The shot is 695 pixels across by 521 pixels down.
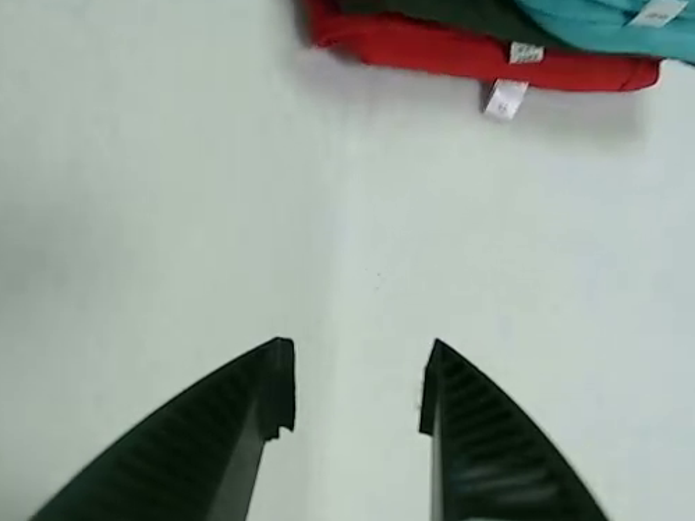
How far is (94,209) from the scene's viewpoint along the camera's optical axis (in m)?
0.229

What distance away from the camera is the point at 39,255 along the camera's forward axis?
222mm

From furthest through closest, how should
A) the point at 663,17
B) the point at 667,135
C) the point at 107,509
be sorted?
1. the point at 667,135
2. the point at 663,17
3. the point at 107,509

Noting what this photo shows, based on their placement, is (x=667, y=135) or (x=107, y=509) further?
(x=667, y=135)

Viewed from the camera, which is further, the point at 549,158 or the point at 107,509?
the point at 549,158

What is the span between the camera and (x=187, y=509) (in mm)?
86

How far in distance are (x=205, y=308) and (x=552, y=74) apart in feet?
0.566

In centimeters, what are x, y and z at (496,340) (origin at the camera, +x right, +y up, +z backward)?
(6.2, -3.3, -26.4)

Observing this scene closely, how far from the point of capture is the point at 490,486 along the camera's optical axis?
3.58 inches

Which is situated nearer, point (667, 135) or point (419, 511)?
point (419, 511)

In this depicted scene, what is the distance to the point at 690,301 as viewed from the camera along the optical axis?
291 mm

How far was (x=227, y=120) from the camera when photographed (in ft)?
0.805

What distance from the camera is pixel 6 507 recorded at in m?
0.210

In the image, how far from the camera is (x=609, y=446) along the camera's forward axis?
0.889 ft

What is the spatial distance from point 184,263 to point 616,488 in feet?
0.664

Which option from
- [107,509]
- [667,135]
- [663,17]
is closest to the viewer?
[107,509]

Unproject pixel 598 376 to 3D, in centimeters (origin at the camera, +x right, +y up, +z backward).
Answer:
(10.8, -5.0, -27.4)

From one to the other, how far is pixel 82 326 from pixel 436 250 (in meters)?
0.140

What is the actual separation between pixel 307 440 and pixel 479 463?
0.152 meters

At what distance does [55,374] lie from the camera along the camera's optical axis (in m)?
0.219

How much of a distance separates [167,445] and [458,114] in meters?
0.209

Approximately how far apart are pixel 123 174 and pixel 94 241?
0.027 metres

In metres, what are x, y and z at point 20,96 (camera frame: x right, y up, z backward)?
(-0.119, 0.059, -0.227)
